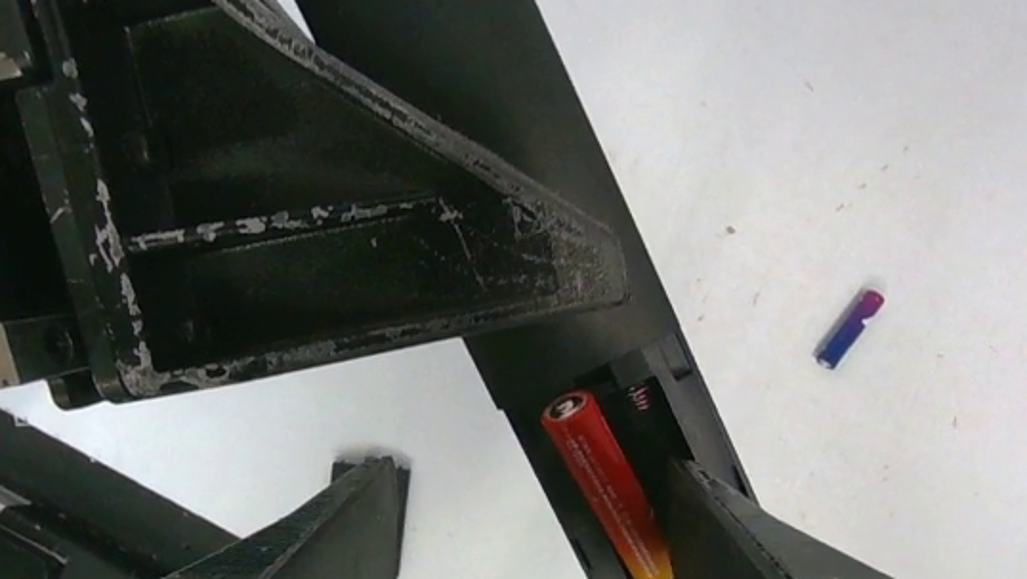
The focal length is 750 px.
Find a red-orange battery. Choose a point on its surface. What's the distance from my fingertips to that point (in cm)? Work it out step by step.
Where the fingertips would meet: pixel (529, 475), depth ≈ 14.9 cm
Red-orange battery: pixel (575, 423), depth ≈ 13.6 cm
Ahead = object depth − fingertip depth = 13.6 − 14.9 = -1.3 cm
Right of the fingertips ≈ 0.9 cm
Down from the fingertips ≈ -1.1 cm
Total distance = √(ahead² + right² + down²) = √((-1.3)² + 0.9² + (-1.1)²) = 1.9 cm
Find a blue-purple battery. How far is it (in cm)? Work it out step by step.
Location: (867, 300)
Opposite edges: (822, 363), (876, 291)
Size in pixels = √((876 − 822)² + (363 − 291)²) = 90 px
True size ≈ 4.4 cm
Distance from the camera = focal length × true size / size in pixels = 750 × 4.4 / 90 = 36.7 cm
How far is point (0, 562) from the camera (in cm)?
36.1
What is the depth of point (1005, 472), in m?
0.359
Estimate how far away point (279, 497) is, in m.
0.371
